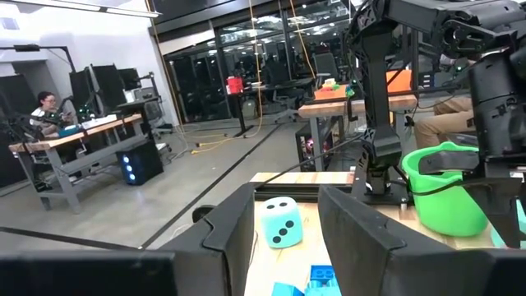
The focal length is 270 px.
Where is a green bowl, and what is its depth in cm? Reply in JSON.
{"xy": [449, 192], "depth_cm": 45.0}
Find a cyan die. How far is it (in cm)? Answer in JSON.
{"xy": [281, 221], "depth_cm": 54.0}
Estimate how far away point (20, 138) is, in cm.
294.1
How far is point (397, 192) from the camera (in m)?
0.628
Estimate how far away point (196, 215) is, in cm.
70.0
